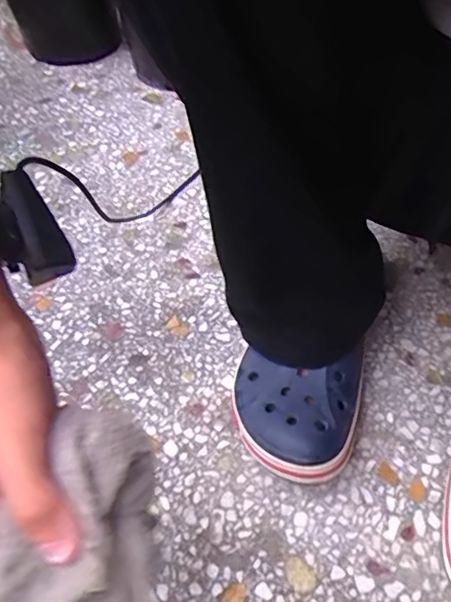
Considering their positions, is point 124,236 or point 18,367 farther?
point 124,236

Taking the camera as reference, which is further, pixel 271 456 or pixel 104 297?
pixel 104 297

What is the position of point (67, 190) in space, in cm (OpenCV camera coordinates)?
(-20.2, -14.2, 71.7)

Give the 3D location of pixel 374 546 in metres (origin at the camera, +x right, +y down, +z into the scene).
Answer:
(0.122, 0.200, 0.454)

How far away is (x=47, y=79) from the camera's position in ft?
2.856

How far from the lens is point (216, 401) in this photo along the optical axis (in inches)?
21.20

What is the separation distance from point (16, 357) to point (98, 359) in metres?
0.262

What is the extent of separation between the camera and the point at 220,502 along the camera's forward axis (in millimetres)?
480

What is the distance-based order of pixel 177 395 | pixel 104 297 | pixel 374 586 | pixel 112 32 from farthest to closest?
pixel 112 32 > pixel 104 297 > pixel 177 395 > pixel 374 586

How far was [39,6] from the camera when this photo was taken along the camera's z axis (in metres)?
0.835

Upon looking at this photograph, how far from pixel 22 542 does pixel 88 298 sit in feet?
1.168

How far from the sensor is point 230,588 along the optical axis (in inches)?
17.32

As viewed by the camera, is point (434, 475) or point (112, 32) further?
point (112, 32)

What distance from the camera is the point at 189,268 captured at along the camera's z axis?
2.102 ft

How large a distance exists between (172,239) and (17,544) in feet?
1.417

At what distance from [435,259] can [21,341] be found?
0.486 m

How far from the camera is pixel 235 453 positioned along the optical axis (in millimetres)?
507

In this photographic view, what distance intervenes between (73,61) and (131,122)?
166mm

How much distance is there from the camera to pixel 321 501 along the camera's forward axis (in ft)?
1.563

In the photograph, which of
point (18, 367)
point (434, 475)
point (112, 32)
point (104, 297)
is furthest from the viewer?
point (112, 32)

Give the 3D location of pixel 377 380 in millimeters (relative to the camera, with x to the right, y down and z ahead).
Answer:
(152, 79, 545)

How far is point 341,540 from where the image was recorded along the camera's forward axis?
1.499 feet

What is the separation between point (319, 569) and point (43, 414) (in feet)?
0.877
